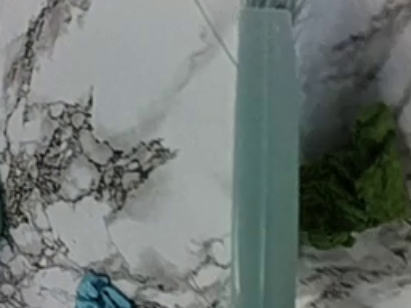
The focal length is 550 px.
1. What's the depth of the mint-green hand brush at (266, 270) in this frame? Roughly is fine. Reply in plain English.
The camera is 0.09 metres from the mint-green hand brush at (266, 270).
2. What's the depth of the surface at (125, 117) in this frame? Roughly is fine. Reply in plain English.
The camera is 0.26 metres from the surface at (125, 117).
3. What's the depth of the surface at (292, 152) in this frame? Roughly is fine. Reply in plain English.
The camera is 0.10 metres from the surface at (292, 152).
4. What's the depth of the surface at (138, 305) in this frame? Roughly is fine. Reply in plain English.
The camera is 0.30 metres from the surface at (138, 305).
